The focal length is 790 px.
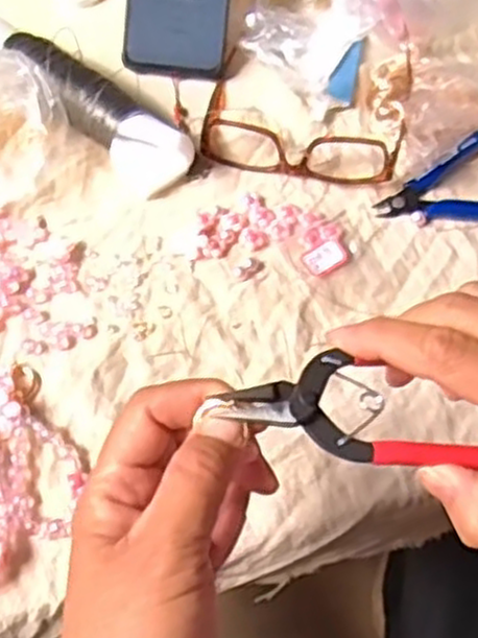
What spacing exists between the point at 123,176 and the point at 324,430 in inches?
10.95

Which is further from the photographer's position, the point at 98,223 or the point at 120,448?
the point at 98,223

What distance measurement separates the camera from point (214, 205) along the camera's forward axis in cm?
51.8

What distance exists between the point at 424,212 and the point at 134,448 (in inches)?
12.20

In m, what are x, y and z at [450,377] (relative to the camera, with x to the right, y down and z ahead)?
(0.076, 0.021, 0.292)

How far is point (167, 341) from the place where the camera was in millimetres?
474

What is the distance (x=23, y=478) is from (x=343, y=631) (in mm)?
584

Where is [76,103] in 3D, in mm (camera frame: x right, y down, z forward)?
(-107, -142, 518)

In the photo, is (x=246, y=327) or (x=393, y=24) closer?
(x=246, y=327)

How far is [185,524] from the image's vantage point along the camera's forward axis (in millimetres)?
267

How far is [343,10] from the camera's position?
0.57m

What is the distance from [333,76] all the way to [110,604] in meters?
0.43

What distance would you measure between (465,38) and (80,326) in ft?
1.26

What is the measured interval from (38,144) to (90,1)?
0.18 metres

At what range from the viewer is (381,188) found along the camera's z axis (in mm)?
543

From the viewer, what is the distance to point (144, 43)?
56.5cm

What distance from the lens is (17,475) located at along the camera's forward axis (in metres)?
0.42

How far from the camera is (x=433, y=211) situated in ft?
1.75

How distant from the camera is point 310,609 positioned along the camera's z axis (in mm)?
906

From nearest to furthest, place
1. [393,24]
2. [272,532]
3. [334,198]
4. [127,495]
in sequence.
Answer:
[127,495] → [272,532] → [334,198] → [393,24]

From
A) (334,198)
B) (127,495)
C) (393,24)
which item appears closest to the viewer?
(127,495)

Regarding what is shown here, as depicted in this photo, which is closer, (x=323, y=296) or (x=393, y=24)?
(x=323, y=296)

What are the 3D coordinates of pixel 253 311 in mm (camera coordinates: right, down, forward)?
(9, -5, 488)
